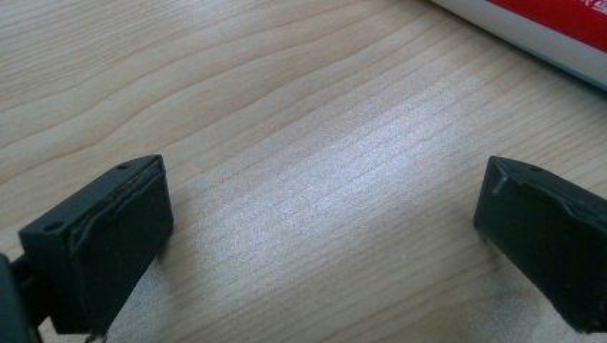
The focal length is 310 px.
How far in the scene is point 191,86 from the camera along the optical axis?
4.67 inches

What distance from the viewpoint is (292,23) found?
0.430ft

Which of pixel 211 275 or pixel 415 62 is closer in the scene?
pixel 211 275

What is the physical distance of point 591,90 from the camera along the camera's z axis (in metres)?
0.121

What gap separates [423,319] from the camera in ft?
0.297

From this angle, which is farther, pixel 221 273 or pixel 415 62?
pixel 415 62

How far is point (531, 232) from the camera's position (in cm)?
7.0

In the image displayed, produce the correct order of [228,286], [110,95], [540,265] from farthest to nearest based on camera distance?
[110,95] > [228,286] > [540,265]

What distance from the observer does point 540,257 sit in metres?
0.069

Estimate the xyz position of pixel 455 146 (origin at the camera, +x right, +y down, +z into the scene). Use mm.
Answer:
(55, -9, 111)

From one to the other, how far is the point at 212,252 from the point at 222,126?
45 millimetres

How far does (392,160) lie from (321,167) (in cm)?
2.5

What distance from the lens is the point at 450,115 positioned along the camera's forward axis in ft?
0.381

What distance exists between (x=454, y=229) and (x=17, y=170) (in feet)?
0.484

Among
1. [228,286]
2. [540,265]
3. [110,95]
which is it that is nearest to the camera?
[540,265]

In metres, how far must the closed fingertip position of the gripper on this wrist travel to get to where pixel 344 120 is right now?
0.021

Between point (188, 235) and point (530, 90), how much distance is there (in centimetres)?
13.8

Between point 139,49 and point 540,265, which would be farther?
point 139,49

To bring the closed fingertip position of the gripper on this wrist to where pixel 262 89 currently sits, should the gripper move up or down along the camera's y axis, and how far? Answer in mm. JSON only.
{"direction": "up", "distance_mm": 33}

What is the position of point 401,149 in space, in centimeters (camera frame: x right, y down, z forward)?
(3.5, -0.8, 11.1)

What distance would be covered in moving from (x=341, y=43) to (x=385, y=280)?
9.3 cm

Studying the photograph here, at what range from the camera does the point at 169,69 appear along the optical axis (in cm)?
12.2

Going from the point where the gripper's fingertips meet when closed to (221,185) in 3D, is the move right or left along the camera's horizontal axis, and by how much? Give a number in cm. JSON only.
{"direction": "left", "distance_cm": 3.8}

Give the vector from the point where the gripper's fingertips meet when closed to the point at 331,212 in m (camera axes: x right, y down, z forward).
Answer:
(-0.001, 0.011, -0.010)

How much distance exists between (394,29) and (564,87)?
0.071 metres

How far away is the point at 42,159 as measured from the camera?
0.350 ft

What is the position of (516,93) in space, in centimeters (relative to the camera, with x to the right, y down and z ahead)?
(8.3, -3.1, 12.0)
